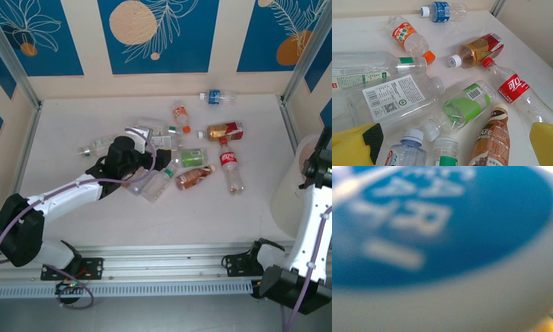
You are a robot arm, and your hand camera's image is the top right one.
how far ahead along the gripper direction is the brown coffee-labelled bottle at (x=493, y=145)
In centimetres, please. About 9.5 centimetres.
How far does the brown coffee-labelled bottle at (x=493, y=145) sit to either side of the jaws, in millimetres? Best guess: 61 millimetres right.
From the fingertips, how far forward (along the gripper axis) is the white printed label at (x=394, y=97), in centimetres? It's 13.5 centimetres.
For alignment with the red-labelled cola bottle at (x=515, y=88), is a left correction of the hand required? No.
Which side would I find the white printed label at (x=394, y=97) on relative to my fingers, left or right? I'm going with left.
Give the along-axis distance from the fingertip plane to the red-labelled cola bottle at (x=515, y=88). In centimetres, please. It's 22.7 centimetres.
